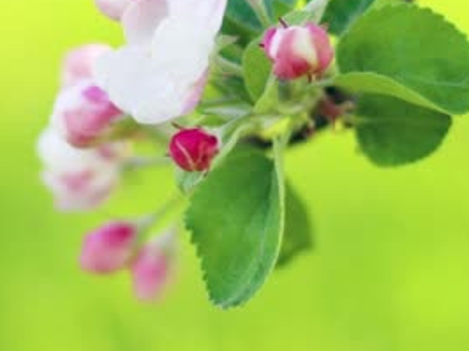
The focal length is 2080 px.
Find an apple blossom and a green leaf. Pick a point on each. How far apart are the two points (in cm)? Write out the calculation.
Apple blossom: pixel (168, 43), depth ≈ 38.8 cm
Green leaf: pixel (237, 226), depth ≈ 41.0 cm
Difference across the image ≈ 3.8 cm
Depth difference = 41.0 - 38.8 = 2.2 cm
Distance = √(difference across the image² + depth difference²) = √(3.8² + 2.2²) = 4.4 cm
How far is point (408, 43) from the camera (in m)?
0.41
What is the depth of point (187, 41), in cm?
38.8
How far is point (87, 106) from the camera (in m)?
0.41
